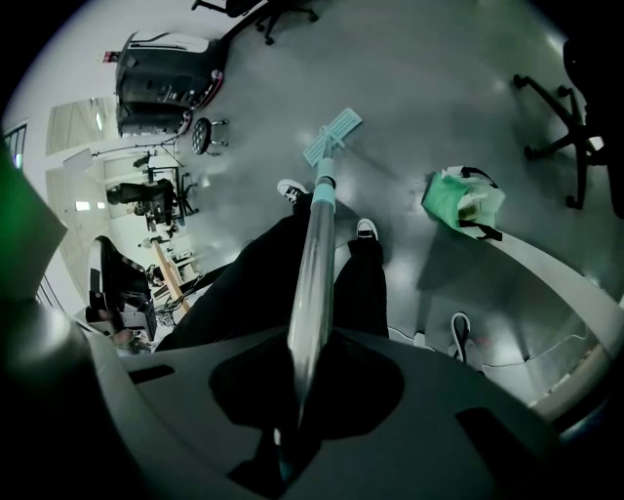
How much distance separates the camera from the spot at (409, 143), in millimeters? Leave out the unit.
504
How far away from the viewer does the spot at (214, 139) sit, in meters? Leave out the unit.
1.140
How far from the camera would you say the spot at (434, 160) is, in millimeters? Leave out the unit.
475
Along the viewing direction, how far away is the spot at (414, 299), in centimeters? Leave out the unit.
71.5
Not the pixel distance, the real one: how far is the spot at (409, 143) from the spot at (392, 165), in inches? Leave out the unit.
5.2
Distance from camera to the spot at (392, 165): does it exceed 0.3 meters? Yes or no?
Yes
